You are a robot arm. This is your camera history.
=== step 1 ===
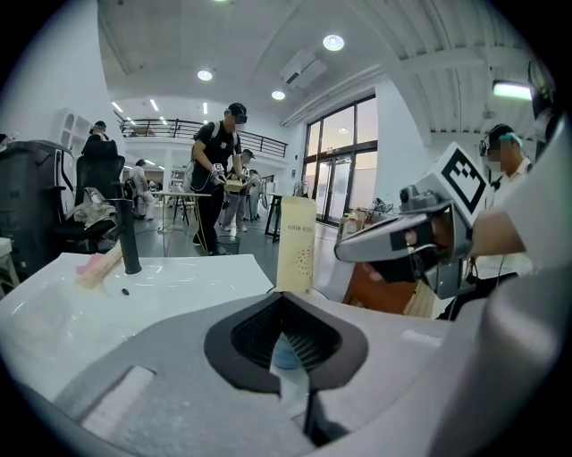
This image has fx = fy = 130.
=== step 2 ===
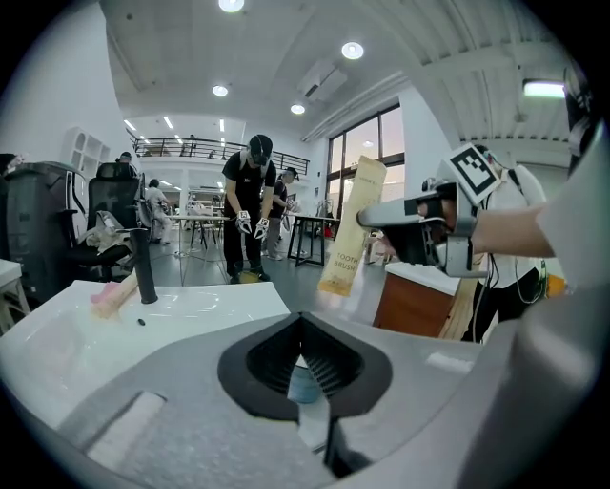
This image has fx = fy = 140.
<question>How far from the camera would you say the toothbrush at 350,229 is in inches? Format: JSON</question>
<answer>{"value_in": 7.6}</answer>
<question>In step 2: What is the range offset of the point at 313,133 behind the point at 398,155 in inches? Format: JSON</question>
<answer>{"value_in": 89.7}</answer>
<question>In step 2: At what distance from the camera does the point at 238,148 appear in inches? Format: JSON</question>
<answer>{"value_in": 191.7}</answer>
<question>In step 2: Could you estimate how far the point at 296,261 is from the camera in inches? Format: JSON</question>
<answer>{"value_in": 82.1}</answer>
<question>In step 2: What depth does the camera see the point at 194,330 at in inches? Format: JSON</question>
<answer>{"value_in": 8.5}</answer>
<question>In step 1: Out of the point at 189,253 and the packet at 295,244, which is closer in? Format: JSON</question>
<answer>{"value": "packet at 295,244"}</answer>
